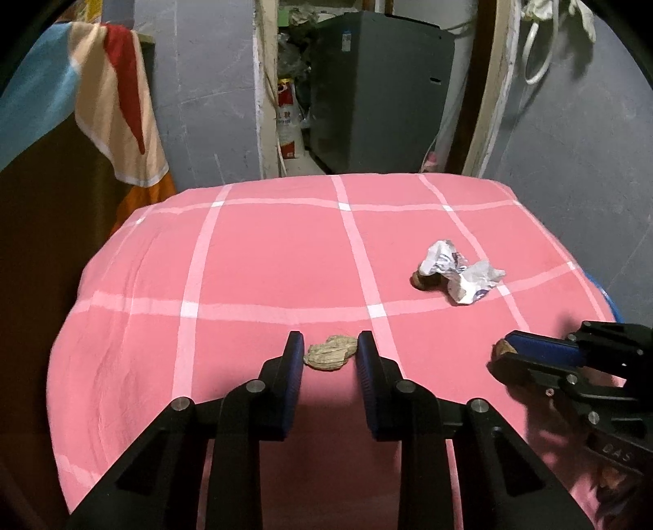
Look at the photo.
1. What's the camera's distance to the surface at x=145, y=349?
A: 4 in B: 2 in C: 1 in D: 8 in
A
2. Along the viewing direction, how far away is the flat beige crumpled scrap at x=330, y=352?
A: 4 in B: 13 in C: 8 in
A
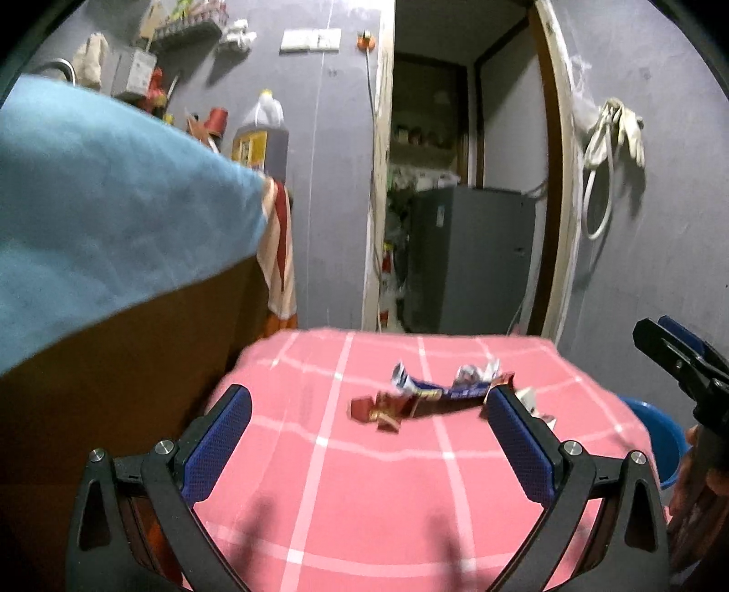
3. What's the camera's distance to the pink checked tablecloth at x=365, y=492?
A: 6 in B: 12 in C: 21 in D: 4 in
A
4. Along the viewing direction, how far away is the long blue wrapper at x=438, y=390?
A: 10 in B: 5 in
A
